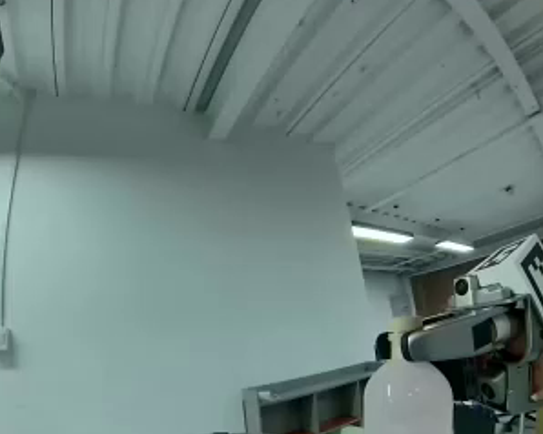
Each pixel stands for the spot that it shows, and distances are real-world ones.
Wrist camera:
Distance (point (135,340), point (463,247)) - 511 cm
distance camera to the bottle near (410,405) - 18 cm
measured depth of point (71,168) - 115 cm
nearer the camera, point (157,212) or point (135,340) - point (135,340)
